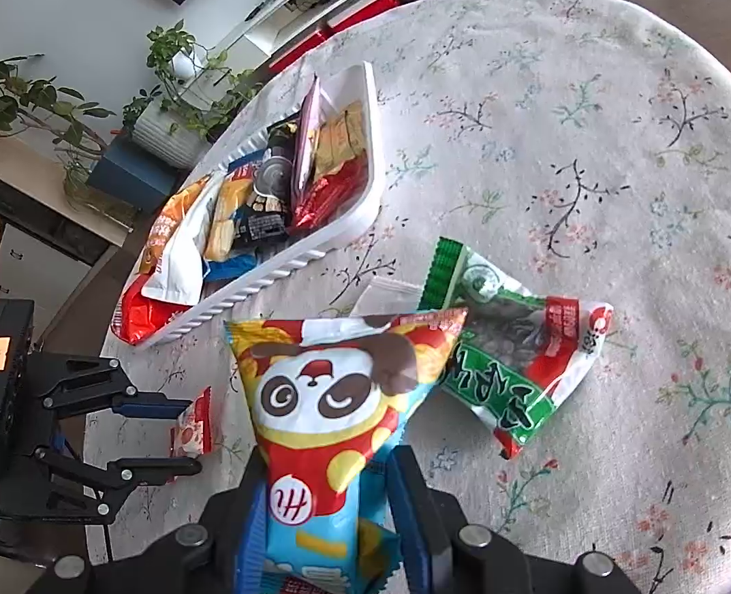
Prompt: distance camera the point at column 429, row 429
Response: 16.1 cm

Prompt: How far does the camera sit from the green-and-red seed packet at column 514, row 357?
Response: 14.2 cm

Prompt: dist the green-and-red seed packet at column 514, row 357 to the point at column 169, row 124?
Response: 233.8 cm

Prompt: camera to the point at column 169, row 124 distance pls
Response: 196.1 cm

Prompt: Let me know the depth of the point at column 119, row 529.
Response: 26.8 cm

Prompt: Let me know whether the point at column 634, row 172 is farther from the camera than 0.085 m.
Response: yep

